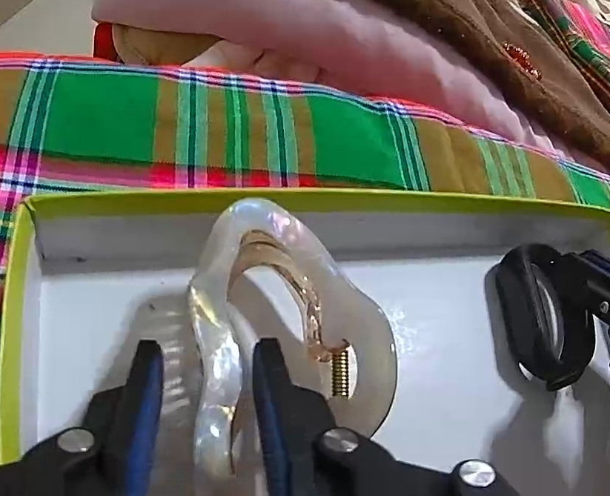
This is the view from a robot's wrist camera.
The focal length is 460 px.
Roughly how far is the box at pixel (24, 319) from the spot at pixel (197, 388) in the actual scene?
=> About 5.5 centimeters.
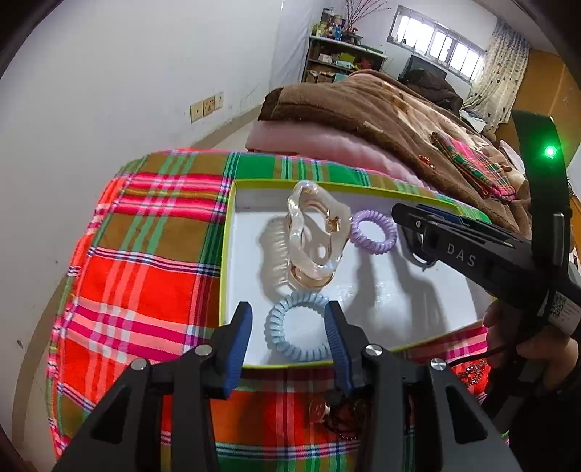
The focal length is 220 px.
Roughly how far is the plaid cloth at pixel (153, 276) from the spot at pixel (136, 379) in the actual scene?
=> About 11.8 centimeters.
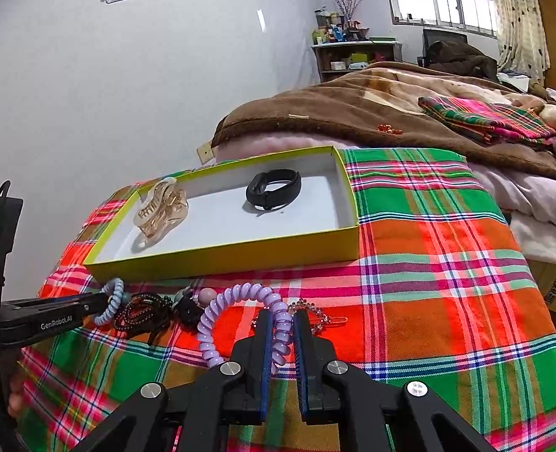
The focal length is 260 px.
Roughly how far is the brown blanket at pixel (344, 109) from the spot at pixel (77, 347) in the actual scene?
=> About 60.2 centimeters.
